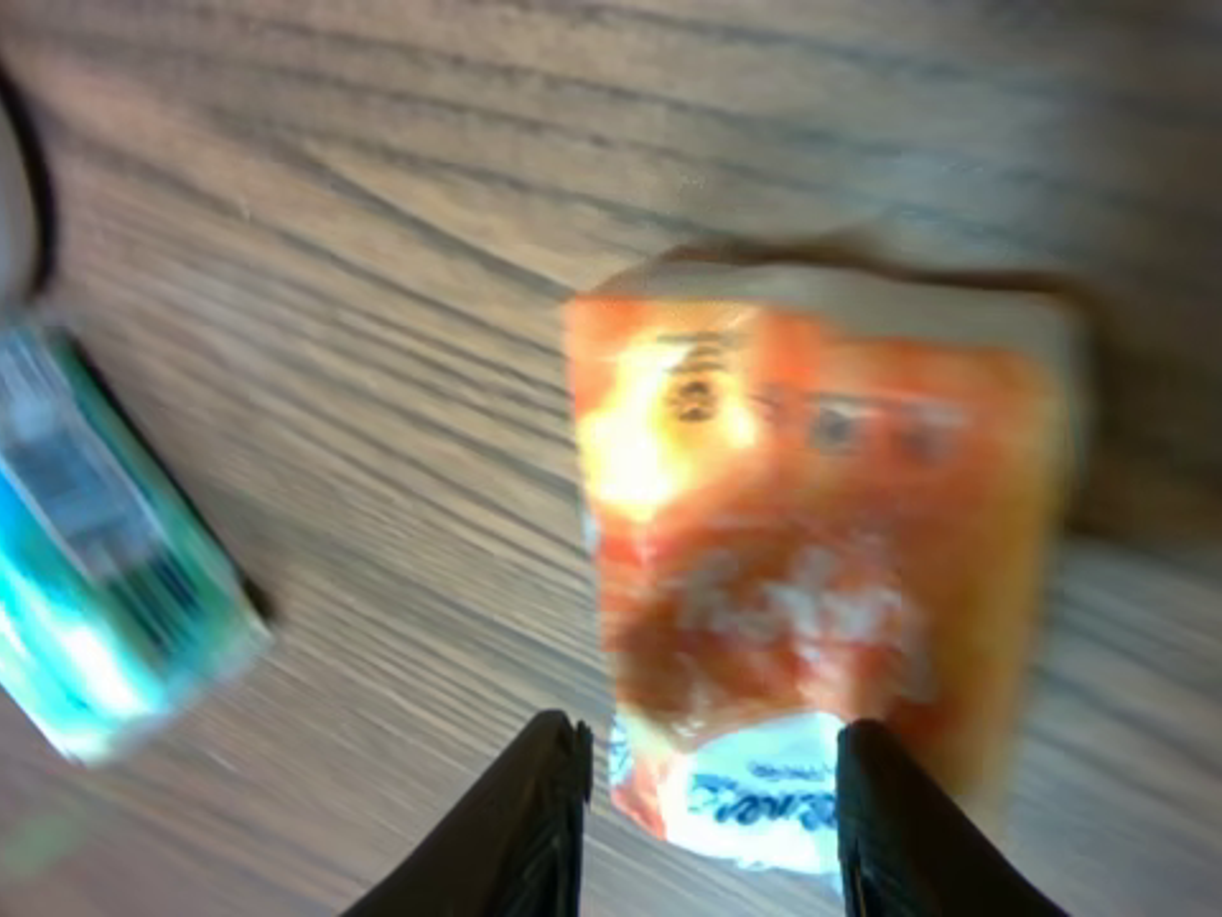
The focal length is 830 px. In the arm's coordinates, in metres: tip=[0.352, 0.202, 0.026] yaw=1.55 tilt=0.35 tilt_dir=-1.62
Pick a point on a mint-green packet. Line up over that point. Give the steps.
Mint-green packet: pixel (85, 594)
Spot straight below the gripper: (744, 729)
Gap right in the image ≈ -0.128 m
Gap up in the image ≈ -0.014 m (as if seen from straight overhead; perspective puts the point's pixel above the landing spot)
Image right, in the arm's axes = (cos(yaw), sin(yaw)) = (cos(1.55), sin(1.55)) = (0.021, 1.000)
Image up, in the arm's axes = (-sin(yaw), cos(yaw)) = (-1.000, 0.021)
Move = gap right × image right + gap up × image up = -0.128 × (0.021, 1.000) + (-0.014) × (-1.000, 0.021) = (0.011, -0.128) m
Target = tip + move = (0.352, 0.202) + (0.011, -0.128) = (0.363, 0.074) m
Distance to move = √(0.011² + (-0.128)²) = 0.128 m
Lined up before moving (within 0.02 m)? 0.128 ≥ 0.02, so no
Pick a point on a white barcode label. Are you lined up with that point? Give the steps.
White barcode label: pixel (6, 380)
Spot straight below the gripper: (744, 729)
Gap right in the image ≈ -0.147 m
Gap up in the image ≈ 0.022 m
Image right, in the arm's axes = (cos(yaw), sin(yaw)) = (cos(1.55), sin(1.55)) = (0.021, 1.000)
Image up, in the arm's axes = (-sin(yaw), cos(yaw)) = (-1.000, 0.021)
Move = gap right × image right + gap up × image up = -0.147 × (0.021, 1.000) + 0.022 × (-1.000, 0.021) = (-0.025, -0.147) m
Target = tip + move = (0.352, 0.202) + (-0.025, -0.147) = (0.327, 0.055) m
Distance to move = √((-0.025)² + (-0.147)²) = 0.149 m
Lined up (within 0.02 m)? 0.149 ≥ 0.02, so no
